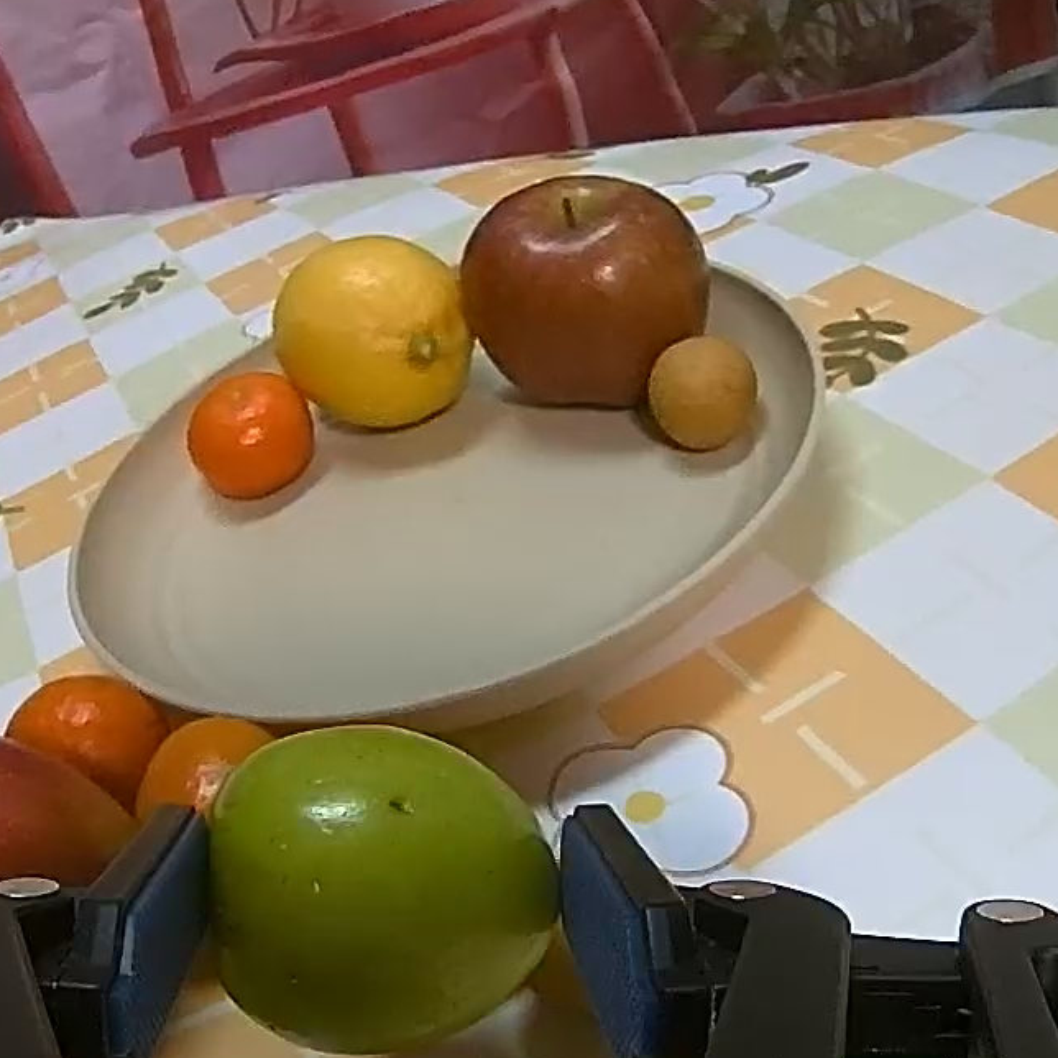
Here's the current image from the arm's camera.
Sweeping your eyes across from the right edge, would the yellow fruit at pixel (363, 329) be seen before or after the midpoint?
after
If a robot asked for the leftmost of the yellow fruit at pixel (363, 329) and the red apple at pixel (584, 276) picked the yellow fruit at pixel (363, 329), did it make a mistake?
no
